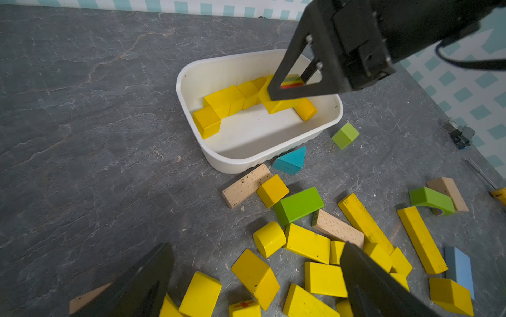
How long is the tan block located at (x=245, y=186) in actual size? About 7.6 centimeters, I think.
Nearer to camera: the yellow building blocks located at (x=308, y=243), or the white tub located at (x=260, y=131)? Looks like the yellow building blocks.
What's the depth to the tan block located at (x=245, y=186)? About 24.3 centimeters from the camera.
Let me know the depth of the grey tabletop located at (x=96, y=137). 23.5 centimeters.
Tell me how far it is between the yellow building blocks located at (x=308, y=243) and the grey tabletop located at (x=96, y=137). Roughly 30.9 centimeters in a straight line.
